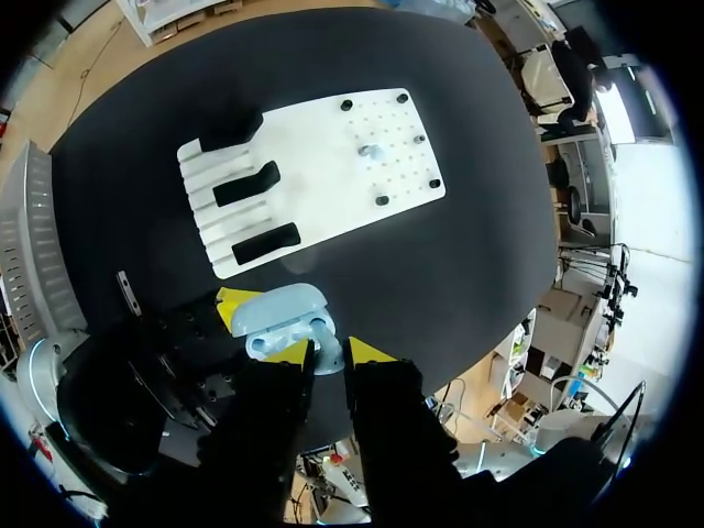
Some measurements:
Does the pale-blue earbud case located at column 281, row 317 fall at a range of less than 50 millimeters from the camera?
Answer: no
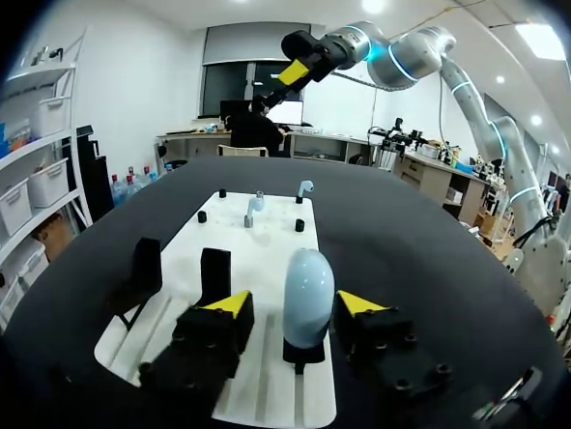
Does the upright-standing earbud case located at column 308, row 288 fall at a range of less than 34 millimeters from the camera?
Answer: no
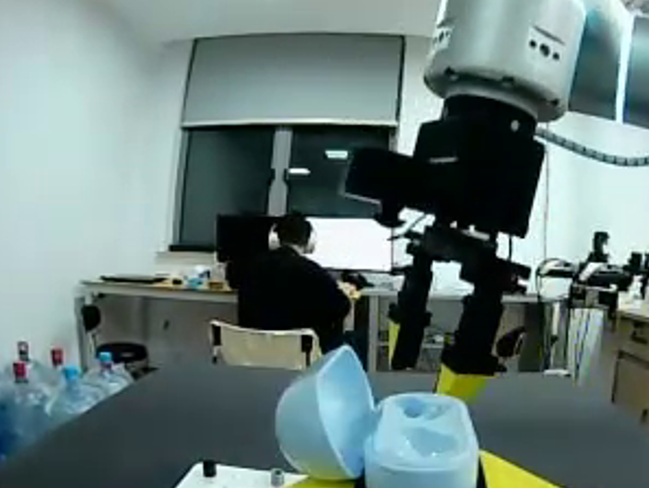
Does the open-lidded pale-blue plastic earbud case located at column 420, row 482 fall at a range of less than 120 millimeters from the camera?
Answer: yes
